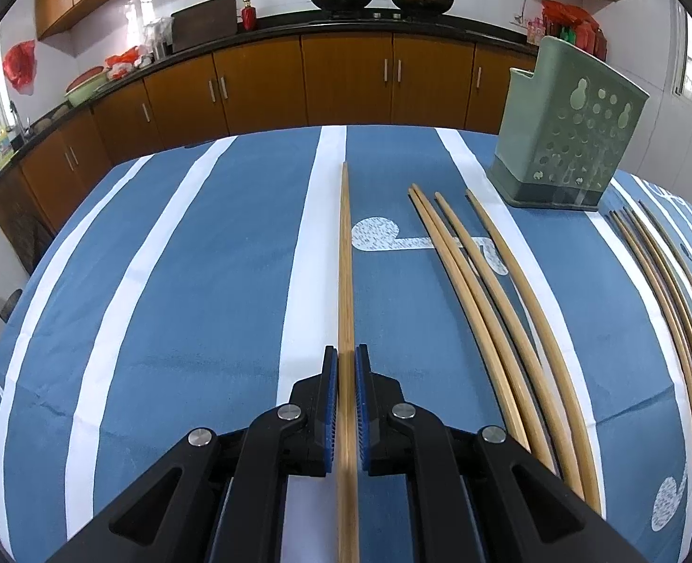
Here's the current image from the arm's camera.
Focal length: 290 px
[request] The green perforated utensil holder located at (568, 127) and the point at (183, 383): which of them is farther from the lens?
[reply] the green perforated utensil holder located at (568, 127)
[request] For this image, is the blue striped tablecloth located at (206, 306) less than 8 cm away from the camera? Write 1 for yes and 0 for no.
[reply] 0
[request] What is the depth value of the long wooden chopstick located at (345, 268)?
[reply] 16.0 cm
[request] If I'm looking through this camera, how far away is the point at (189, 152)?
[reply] 28.8 cm
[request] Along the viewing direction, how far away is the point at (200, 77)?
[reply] 91.4 cm
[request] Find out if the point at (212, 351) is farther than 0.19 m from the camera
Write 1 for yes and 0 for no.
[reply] 0
